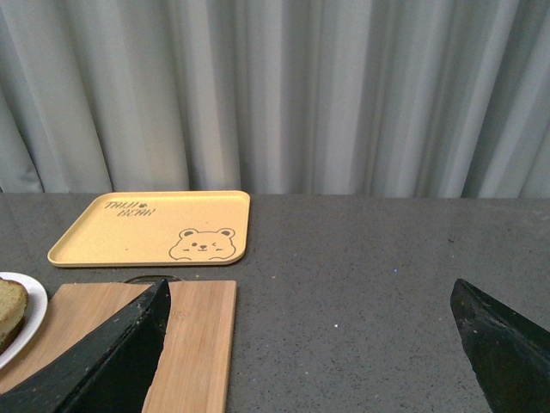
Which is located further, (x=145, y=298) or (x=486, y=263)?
(x=486, y=263)

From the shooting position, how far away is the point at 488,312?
84 millimetres

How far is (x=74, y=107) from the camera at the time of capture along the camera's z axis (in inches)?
25.12

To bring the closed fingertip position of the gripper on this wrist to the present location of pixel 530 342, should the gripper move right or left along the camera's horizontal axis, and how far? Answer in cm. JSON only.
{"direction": "right", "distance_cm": 4.7}

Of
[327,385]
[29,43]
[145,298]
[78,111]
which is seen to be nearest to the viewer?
[145,298]

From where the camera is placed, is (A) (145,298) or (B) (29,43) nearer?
(A) (145,298)

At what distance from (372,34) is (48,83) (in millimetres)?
577

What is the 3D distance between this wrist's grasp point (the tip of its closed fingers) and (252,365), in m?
0.316

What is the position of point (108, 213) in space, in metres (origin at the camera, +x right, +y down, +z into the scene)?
(-0.326, 0.006, 0.666)

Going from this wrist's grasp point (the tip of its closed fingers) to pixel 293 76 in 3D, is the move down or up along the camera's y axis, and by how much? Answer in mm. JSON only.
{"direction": "up", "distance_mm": 274}

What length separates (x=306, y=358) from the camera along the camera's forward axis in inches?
15.12

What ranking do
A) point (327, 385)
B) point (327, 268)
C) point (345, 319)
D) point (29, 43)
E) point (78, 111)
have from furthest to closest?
point (78, 111), point (29, 43), point (327, 268), point (345, 319), point (327, 385)

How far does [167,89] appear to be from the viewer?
64.2cm

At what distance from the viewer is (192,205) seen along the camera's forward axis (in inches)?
27.34

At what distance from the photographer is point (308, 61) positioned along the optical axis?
0.640 m

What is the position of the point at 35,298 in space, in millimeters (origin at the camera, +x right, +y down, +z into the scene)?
(-315, 116, 445)

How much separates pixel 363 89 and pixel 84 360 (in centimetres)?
65.1

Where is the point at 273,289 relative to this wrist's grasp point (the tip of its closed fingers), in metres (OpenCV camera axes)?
(-0.010, 0.088, 0.381)

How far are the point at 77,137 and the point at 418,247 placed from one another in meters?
0.666

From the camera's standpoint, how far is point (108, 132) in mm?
689

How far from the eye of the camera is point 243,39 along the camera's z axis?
62.3 cm

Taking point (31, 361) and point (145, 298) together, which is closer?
point (145, 298)

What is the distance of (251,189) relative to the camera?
0.776 m

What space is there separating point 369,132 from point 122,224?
51.5 centimetres

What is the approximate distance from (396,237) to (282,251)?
202mm

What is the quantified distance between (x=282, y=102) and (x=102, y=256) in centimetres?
41.5

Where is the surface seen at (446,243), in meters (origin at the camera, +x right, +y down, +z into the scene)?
(0.289, 0.056, 0.576)
